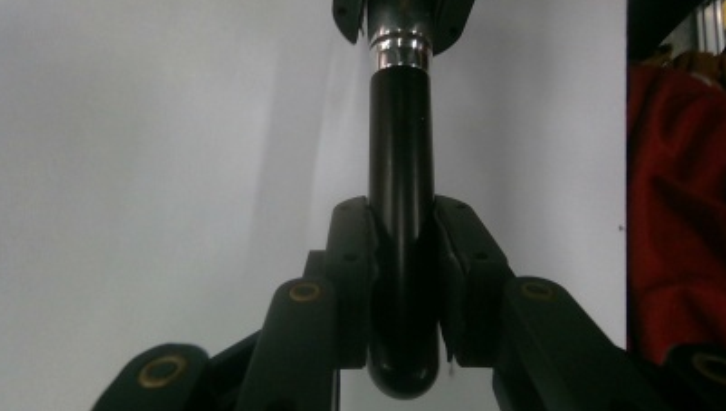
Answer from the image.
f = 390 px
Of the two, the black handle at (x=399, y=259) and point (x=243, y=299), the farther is point (x=243, y=299).
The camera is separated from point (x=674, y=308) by 19cm.
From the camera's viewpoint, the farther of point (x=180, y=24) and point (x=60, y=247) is point (x=180, y=24).
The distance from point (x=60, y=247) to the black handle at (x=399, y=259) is 12cm.
